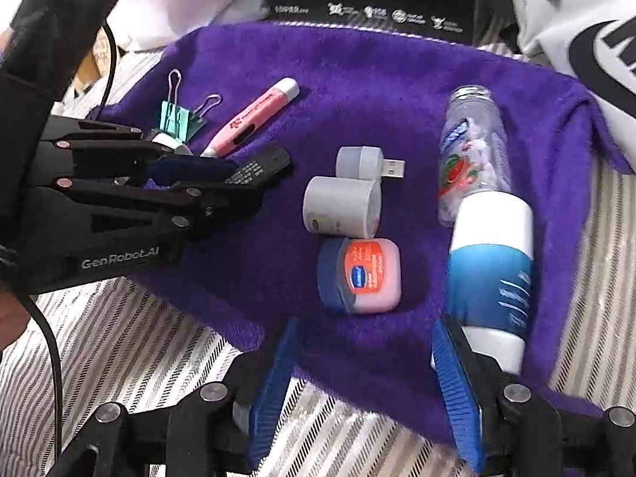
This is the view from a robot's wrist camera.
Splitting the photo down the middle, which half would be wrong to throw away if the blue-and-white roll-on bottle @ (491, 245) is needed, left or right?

Right

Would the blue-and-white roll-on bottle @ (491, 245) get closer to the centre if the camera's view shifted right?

Yes

